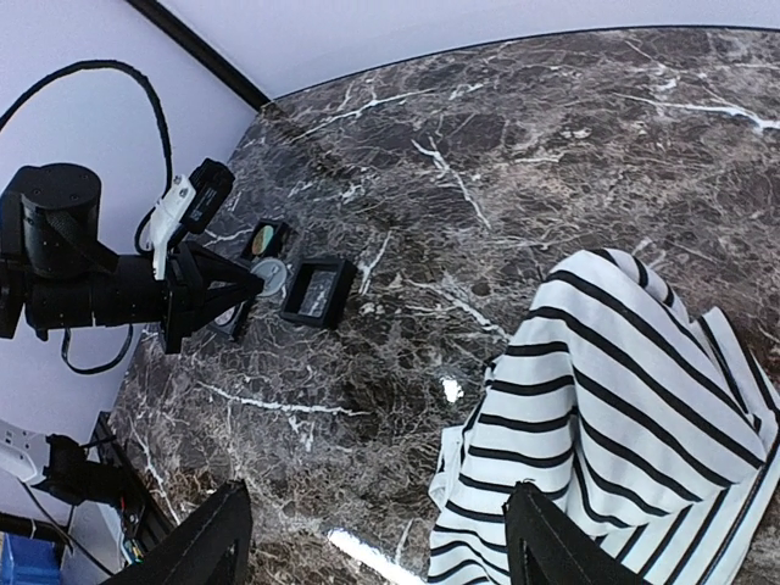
**Question:** Sideways, where's the garment at 635,411 compared to the fingertips? Answer in a sentence.
**Answer:** With respect to the gripper tips, the lateral displacement of the garment at 635,411 is 11.7 cm right.

**Question:** How far in the gripper's pointing direction does the garment at 635,411 lie beyond the fingertips? Answer in a sentence.
**Answer:** The forward distance from the fingertips along the approach axis to the garment at 635,411 is 6.0 cm.

